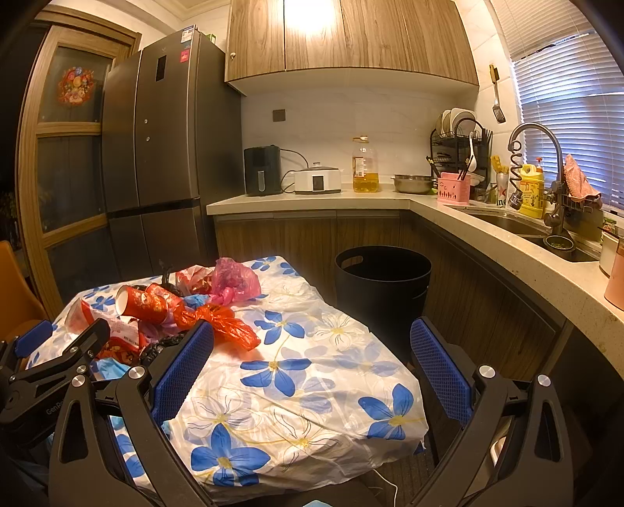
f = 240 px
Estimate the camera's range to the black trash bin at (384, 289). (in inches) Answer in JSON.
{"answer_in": 17.0}
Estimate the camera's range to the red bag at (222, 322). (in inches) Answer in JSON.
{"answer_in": 14.2}
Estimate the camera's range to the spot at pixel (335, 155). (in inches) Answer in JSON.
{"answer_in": 59.3}
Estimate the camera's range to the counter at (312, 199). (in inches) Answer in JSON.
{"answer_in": 41.8}
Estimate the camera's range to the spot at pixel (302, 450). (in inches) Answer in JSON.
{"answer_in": 8.9}
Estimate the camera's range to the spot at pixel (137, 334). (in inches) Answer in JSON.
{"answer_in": 11.3}
